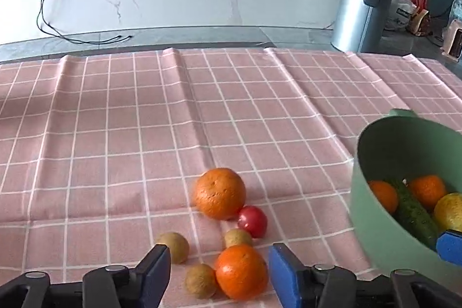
If you scatter-plot the objects' pixel coordinates on matplotlib's default y-up axes without inverting them, which of the red tomato at <251, 219> or the small brown fruit at <199, 279> is plotted higher?
1: the small brown fruit
2: the red tomato
-> 1
Drag the pink checked cloth at <76, 159> horizontally toward the nearest side edge of the frame. Which of its sides is at the front, left or right?
1: left
2: right
-> 1
Pushing the pink checked cloth at <76, 159> from its right side in the image, would it travel toward the edge or the middle of the photo?
1: the edge
2: the middle
-> 1
